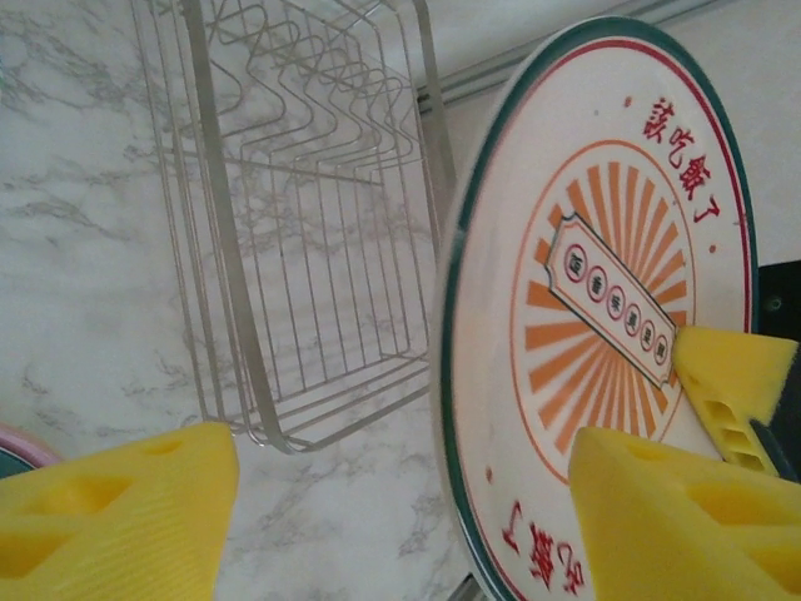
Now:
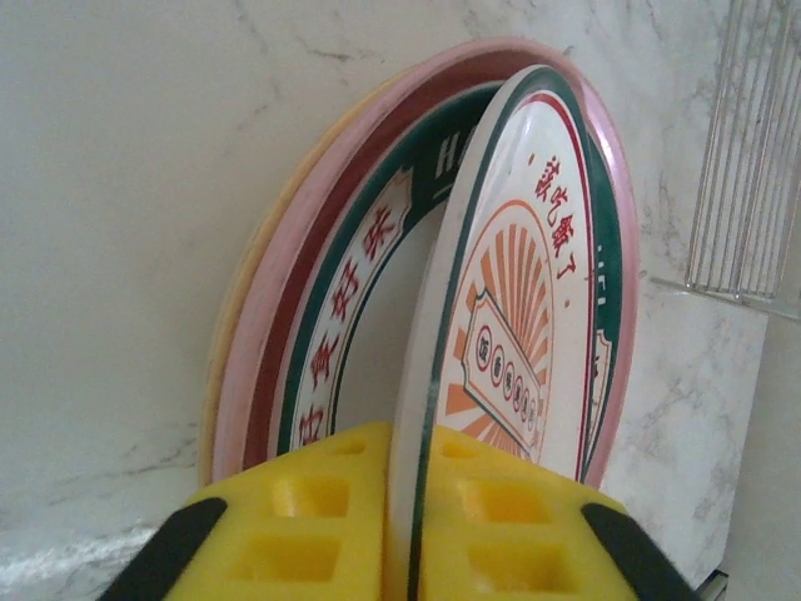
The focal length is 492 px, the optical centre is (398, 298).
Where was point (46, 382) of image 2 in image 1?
out of view
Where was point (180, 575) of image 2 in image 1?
on the gripper
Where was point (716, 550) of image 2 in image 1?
[459, 561]
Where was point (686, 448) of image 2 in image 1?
[354, 511]
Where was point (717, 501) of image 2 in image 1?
[439, 524]
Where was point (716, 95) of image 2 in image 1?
[252, 238]
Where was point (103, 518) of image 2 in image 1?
out of view
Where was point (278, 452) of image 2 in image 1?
on the gripper
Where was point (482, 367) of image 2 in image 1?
moved
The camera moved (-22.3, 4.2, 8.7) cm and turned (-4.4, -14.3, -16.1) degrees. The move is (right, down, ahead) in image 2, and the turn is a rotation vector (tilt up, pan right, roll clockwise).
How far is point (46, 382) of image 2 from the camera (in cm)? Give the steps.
Same point in image 1: out of view, so can't triangulate
Estimated depth: about 9.7 cm
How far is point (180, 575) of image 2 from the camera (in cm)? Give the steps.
Same point in image 1: it moves with the camera, so can't triangulate
Estimated depth: about 5.1 cm
